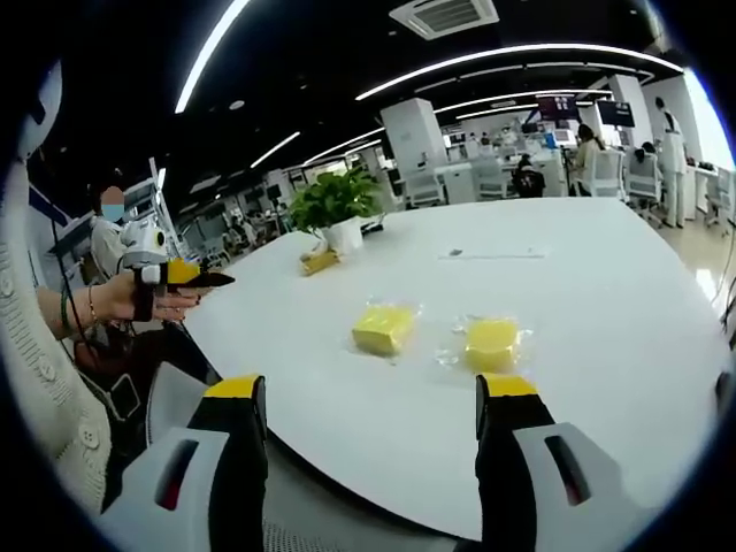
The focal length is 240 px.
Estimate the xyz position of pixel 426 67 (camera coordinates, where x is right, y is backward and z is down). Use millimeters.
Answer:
(960, -2958, -3494)

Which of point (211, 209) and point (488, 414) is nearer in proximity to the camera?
point (488, 414)

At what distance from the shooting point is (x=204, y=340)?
2.092ft

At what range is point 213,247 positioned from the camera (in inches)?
198.01

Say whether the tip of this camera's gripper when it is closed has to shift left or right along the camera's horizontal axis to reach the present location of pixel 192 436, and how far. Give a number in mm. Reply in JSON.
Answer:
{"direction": "left", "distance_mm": 72}

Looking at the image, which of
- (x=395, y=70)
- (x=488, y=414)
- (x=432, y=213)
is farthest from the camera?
(x=395, y=70)

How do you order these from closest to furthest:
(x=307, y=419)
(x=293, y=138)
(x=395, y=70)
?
(x=307, y=419) < (x=395, y=70) < (x=293, y=138)

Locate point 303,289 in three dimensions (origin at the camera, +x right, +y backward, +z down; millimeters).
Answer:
(-216, -766, 56)

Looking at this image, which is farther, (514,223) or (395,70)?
(395,70)

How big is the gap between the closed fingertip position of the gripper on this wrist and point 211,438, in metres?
0.098

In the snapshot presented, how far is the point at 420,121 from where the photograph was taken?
474.9cm

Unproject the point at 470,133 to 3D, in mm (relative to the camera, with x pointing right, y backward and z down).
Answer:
(2695, -5315, -3682)

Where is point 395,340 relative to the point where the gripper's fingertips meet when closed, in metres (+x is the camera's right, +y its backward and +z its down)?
(0.029, -0.252, 0.056)

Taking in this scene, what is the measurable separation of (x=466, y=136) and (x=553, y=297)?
259.20 inches

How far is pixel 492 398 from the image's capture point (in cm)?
7.6

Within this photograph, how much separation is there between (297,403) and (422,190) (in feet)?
11.200

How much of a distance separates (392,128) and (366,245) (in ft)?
17.379

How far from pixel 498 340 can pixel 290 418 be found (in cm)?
32.4

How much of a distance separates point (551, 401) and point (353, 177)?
88.8 centimetres

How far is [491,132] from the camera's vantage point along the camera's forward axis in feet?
16.283

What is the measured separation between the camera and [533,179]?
2083mm

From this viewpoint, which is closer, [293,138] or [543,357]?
[543,357]

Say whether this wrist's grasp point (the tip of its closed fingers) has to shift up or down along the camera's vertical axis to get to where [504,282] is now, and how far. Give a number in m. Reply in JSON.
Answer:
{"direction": "up", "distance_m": 0.034}

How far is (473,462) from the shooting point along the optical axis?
0.180 m

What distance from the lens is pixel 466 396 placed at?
26.6 centimetres

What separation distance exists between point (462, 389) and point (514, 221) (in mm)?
680

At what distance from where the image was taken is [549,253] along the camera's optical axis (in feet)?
1.575
